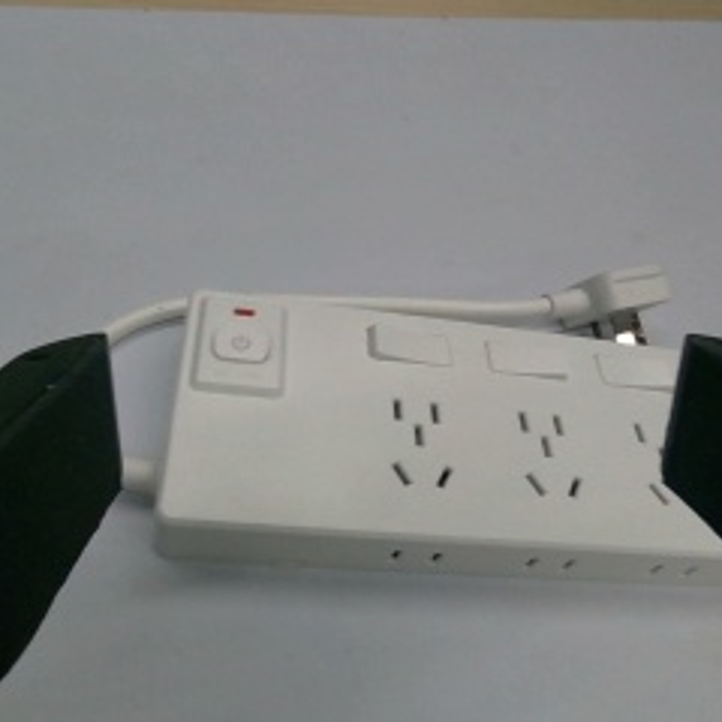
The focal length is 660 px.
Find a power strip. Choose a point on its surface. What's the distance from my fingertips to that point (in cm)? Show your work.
Where the fingertips would meet: pixel (407, 373), depth ≈ 11.2 cm
Power strip: pixel (395, 443), depth ≈ 20.6 cm
Forward = object depth - fingertip depth = 20.6 - 11.2 = 9.4 cm
Right of the fingertips ≈ 0.5 cm
Down from the fingertips ≈ 2.4 cm
Distance = sqrt(forward^2 + right^2 + down^2) = sqrt(9.4^2 + 0.5^2 + 2.4^2) = 9.7 cm
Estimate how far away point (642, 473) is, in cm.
21.7
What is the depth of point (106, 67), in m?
0.341
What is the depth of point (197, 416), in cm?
19.7
